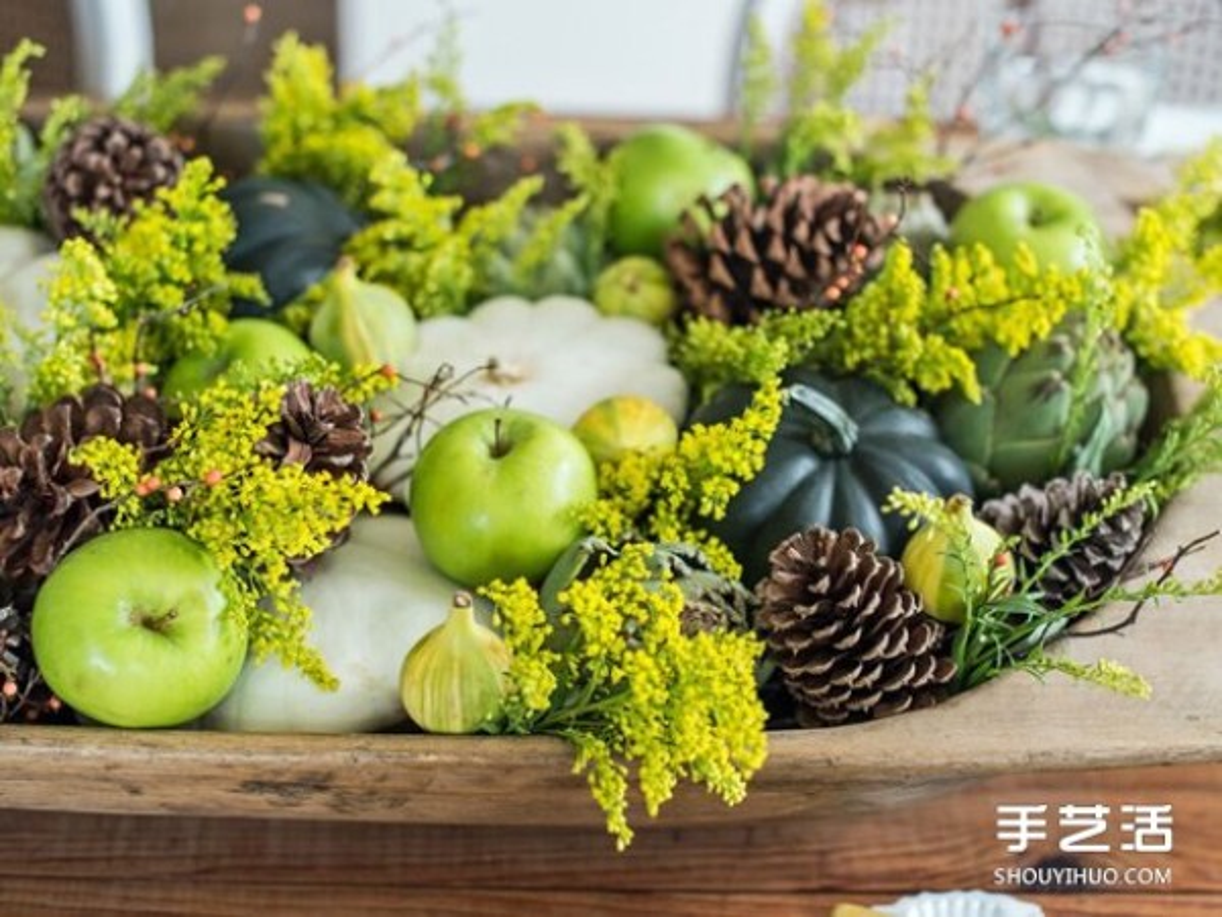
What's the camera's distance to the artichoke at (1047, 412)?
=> 1.084 meters
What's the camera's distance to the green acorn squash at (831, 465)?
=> 1.047 meters
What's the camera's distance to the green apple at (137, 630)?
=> 0.932 meters
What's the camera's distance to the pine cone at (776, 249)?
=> 1.123 meters
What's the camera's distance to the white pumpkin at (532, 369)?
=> 1.137 meters
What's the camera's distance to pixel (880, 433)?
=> 1.069 meters
